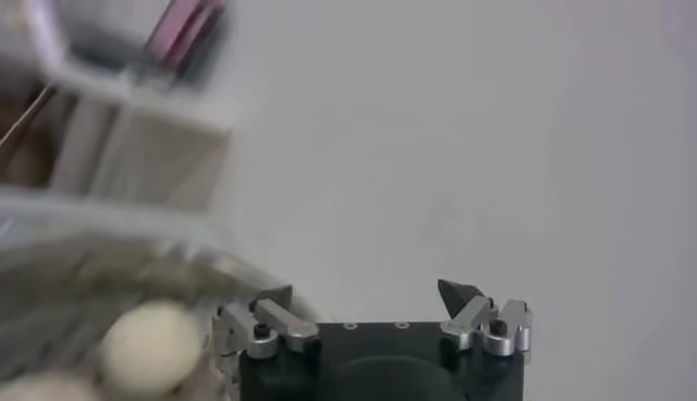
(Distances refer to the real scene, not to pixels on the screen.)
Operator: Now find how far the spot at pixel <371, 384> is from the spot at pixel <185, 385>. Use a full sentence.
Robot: Going straight from the spot at pixel <185, 385> to the spot at pixel <371, 384> covers 25.1 cm.
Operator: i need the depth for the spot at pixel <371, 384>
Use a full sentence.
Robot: The depth at the spot at pixel <371, 384> is 12.8 cm.
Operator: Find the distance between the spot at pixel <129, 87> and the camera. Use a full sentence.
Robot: Looking through the camera, the spot at pixel <129, 87> is about 73.2 cm away.
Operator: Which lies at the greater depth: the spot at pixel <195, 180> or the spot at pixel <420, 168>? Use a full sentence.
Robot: Of the spot at pixel <195, 180> and the spot at pixel <420, 168>, the camera is farther from the spot at pixel <195, 180>.
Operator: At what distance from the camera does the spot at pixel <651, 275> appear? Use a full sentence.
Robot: The spot at pixel <651, 275> is at a depth of 37.4 cm.
